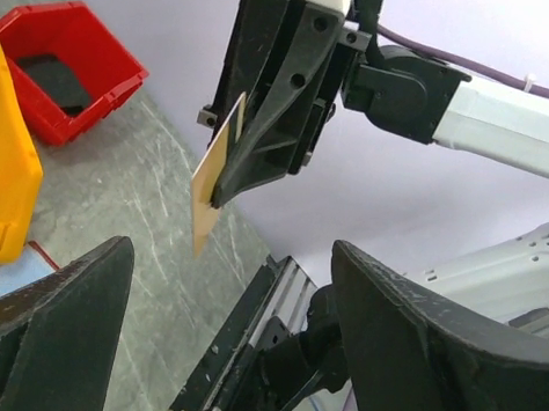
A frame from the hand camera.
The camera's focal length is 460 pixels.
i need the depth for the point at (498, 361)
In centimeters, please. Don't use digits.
six centimetres
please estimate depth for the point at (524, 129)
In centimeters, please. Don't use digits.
thirty-five centimetres
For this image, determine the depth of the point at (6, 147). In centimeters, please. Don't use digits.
thirty-one centimetres
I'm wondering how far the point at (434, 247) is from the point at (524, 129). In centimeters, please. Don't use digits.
forty centimetres
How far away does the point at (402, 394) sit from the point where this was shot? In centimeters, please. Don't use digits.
nine centimetres
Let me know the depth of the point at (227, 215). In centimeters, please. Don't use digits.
sixty-nine centimetres
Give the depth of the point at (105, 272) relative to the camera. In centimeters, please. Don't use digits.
twelve centimetres
